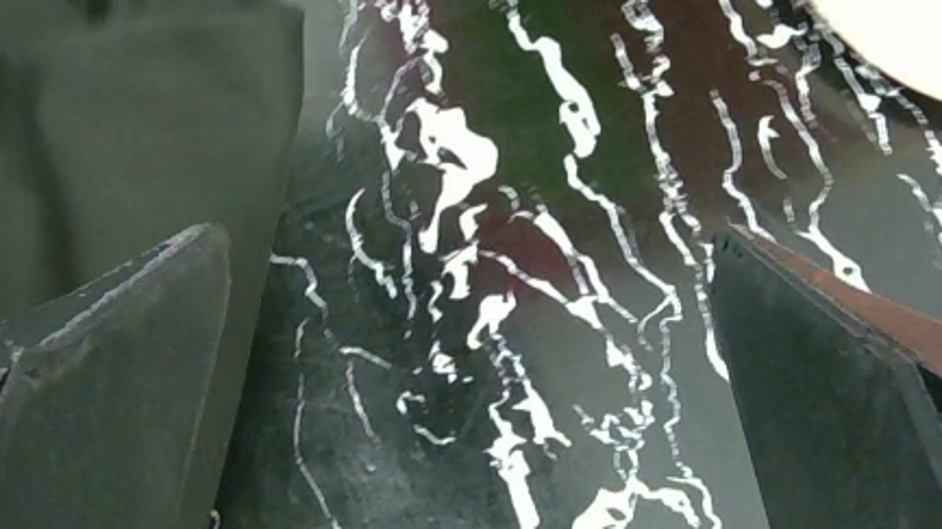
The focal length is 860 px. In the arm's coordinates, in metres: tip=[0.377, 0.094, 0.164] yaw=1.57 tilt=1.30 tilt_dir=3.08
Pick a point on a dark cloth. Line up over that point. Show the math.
Dark cloth: at (16, 94)
Spot straight below the gripper: (375, 380)
Gap right in the image ≈ -0.128 m
Gap up in the image ≈ 0.090 m
Image right, in the arm's axes = (cos(yaw), sin(yaw)) = (cos(1.57), sin(1.57)) = (0.001, 1.000)
Image up, in the arm's axes = (-sin(yaw), cos(yaw)) = (-1.000, 0.001)
Move = gap right × image right + gap up × image up = -0.128 × (0.001, 1.000) + 0.090 × (-1.000, 0.001) = (-0.090, -0.128) m
Target = tip + move = (0.377, 0.094) + (-0.090, -0.128) = (0.287, -0.034) m
Distance to move = √((-0.090)² + (-0.128)²) = 0.156 m
Lined up before the move (within 0.02 m)? 0.156 ≥ 0.02, so no
